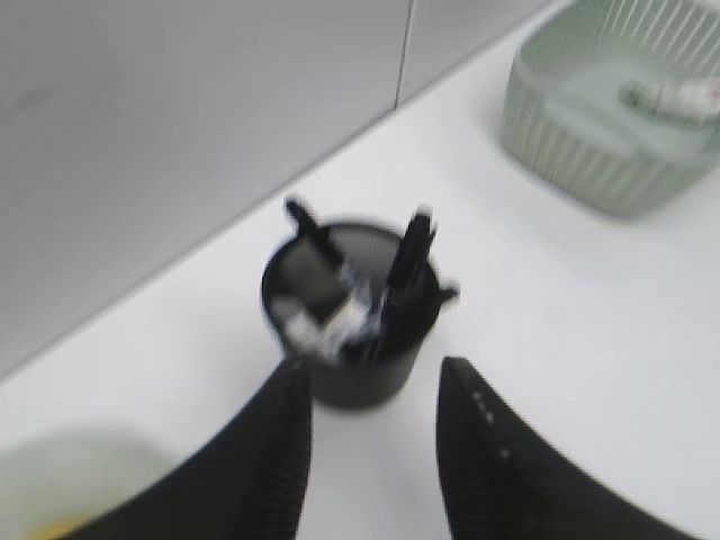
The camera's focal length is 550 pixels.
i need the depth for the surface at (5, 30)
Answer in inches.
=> 8.3 inches.
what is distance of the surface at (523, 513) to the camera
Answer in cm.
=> About 6.6 centimetres.
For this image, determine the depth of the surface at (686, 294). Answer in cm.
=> 35.0 centimetres or so.
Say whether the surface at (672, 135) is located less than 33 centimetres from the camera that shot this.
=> No
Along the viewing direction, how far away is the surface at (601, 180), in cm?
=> It's roughly 36.4 centimetres from the lens.
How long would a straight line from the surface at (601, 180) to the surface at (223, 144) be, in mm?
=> 247 millimetres or so.
